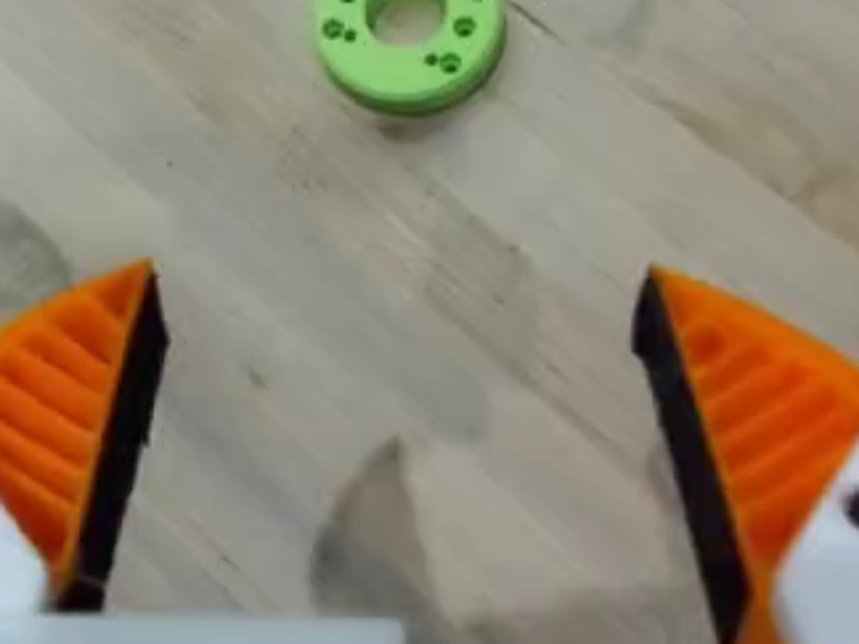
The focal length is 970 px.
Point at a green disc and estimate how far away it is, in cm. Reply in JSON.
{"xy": [409, 80], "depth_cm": 43.6}
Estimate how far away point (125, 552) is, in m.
0.41
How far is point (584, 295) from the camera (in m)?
0.42
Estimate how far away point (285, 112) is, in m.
0.46
